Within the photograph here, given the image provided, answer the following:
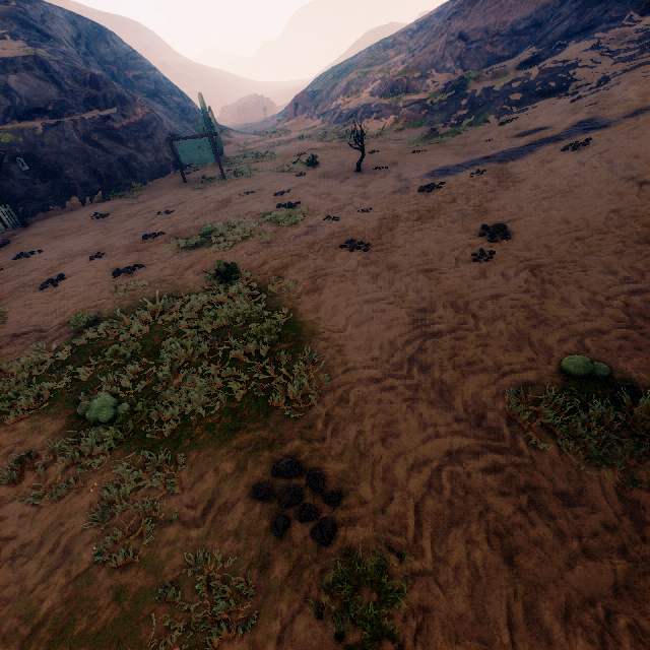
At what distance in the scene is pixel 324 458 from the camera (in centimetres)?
344

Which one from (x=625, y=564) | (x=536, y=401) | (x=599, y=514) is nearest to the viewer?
(x=625, y=564)

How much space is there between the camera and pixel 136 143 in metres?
19.7

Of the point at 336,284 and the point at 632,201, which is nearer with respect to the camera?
the point at 336,284

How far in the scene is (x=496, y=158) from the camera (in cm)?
1092

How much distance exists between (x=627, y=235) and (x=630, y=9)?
60.6ft

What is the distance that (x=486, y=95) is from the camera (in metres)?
18.1

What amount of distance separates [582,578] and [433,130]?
2053 cm

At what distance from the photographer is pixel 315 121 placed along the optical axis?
36625mm

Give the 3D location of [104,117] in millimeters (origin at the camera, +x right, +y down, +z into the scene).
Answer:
(-12574, -11823, 18500)

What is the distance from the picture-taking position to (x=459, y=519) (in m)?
2.80

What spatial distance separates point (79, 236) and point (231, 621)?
13689mm

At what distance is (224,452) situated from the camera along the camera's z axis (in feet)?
12.0

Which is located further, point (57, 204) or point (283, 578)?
point (57, 204)

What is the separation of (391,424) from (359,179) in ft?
38.1

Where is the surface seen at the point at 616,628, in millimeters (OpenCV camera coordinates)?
(1920, 1993, 2137)

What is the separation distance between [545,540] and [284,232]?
8.46 m

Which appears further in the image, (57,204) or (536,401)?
(57,204)

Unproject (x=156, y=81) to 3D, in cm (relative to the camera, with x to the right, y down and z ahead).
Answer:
(-1833, -2652, 3544)

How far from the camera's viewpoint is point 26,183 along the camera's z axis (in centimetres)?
1517

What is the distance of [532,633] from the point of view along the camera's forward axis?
86.1 inches

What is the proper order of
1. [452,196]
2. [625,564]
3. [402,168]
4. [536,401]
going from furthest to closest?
[402,168] → [452,196] → [536,401] → [625,564]

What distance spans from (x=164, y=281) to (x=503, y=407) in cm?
729
